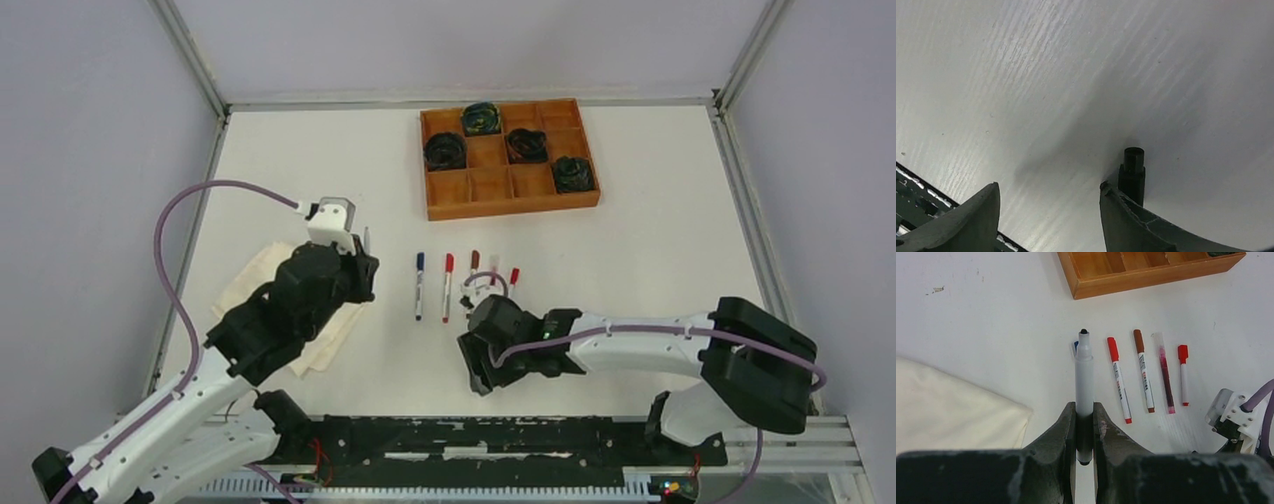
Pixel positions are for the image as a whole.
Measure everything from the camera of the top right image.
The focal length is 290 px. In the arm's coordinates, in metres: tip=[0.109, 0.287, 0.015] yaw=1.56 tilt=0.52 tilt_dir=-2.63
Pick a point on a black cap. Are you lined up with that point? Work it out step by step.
Black cap: at (1133, 170)
Where the gripper would land: (1053, 179)
Error right in the picture ≈ 0.040 m
Error up in the picture ≈ 0.014 m
Picture right, in the arm's axes = (cos(yaw), sin(yaw)) = (cos(1.56), sin(1.56)) = (0.011, 1.000)
Picture up, in the arm's axes = (-sin(yaw), cos(yaw)) = (-1.000, 0.011)
Move = error right × picture right + error up × picture up = 0.040 × (0.011, 1.000) + 0.014 × (-1.000, 0.011) = (-0.014, 0.040) m
Goal = tip + move = (0.109, 0.287) + (-0.014, 0.040) = (0.095, 0.327) m
Length of the move = √((-0.014)² + 0.040²) = 0.042 m
Lined up (within 0.02 m)? 0.042 ≥ 0.02, so no
